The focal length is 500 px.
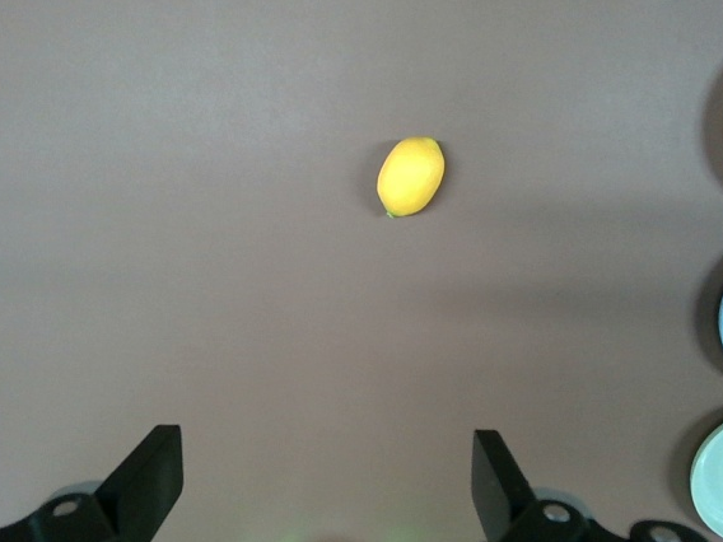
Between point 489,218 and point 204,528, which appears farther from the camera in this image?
point 204,528

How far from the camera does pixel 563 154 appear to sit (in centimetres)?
54.3

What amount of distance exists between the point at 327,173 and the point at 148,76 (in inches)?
9.06

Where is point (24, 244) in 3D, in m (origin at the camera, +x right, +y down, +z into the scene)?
(-0.423, -0.033, 0.612)

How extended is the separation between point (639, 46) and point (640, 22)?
0.92 inches

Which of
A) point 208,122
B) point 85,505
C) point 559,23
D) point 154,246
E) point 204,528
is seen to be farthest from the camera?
point 204,528

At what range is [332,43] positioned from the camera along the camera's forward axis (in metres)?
0.531

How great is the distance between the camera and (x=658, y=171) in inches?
21.27

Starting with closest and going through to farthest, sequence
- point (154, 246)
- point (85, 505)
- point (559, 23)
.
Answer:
point (85, 505), point (559, 23), point (154, 246)

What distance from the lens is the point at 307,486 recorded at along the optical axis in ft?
2.202

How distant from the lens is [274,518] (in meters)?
0.688

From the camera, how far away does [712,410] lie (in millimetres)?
604

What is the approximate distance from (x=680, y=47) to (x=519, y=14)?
170mm

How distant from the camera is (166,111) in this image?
56.0 cm

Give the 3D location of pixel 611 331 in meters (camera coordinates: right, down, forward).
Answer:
(0.299, 0.072, 0.589)

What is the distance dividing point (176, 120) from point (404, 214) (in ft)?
0.928

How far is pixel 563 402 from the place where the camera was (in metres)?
0.615

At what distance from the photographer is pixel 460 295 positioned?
1.939 feet

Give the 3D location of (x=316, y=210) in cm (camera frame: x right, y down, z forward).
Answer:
(-5.3, -7.1, 57.7)

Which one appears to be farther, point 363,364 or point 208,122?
point 363,364

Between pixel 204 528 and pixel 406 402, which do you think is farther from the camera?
pixel 204 528

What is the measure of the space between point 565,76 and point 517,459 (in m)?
0.466

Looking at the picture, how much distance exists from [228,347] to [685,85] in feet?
1.971
